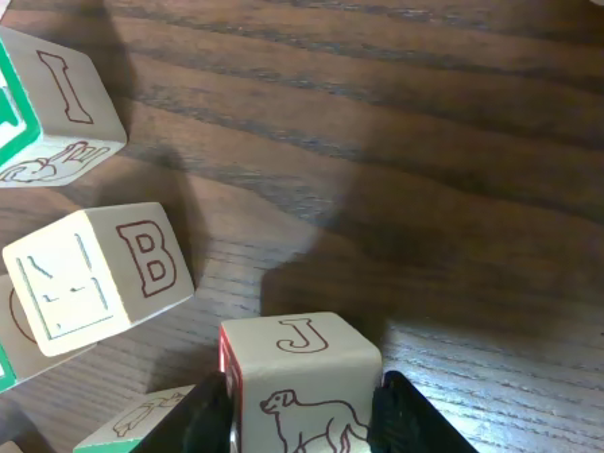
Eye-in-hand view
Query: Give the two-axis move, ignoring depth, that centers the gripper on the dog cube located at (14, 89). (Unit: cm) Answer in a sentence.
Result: Centering the claw on the dog cube located at (14, 89) means moving it 6.6 centimetres left and 6.0 centimetres up.
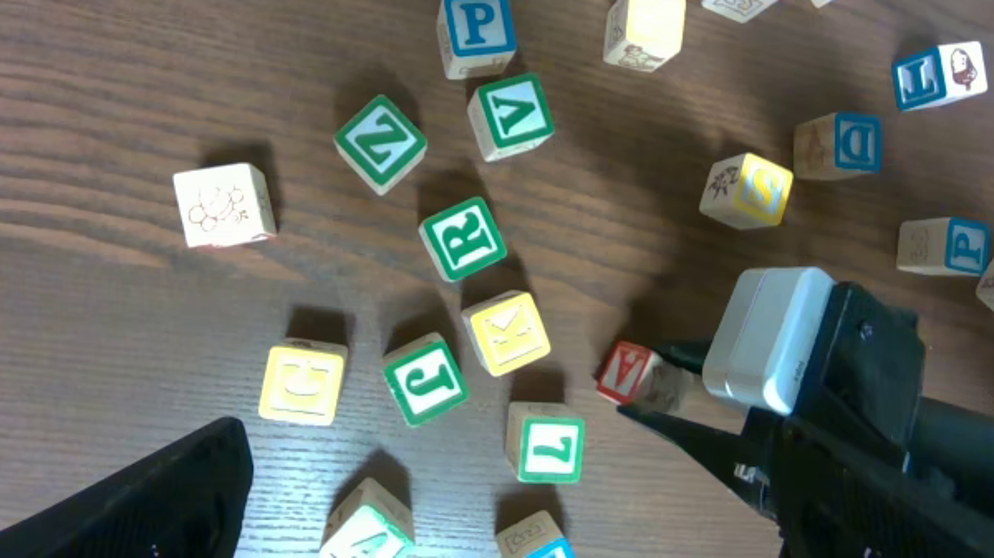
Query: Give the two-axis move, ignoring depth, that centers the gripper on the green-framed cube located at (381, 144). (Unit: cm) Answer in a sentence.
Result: Centering the claw on the green-framed cube located at (381, 144) means moving it 5.3 centimetres left and 1.5 centimetres up.
